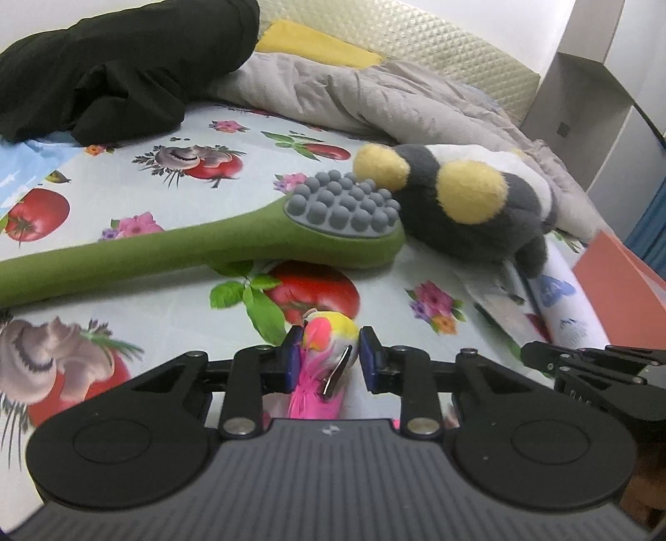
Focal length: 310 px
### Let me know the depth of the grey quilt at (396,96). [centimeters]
51.0

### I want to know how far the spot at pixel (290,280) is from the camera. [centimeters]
22.7

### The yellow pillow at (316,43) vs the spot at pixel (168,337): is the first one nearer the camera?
Nope.

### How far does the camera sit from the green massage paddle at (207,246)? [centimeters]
19.2

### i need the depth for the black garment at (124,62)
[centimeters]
25.9

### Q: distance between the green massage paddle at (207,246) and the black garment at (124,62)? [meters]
0.302

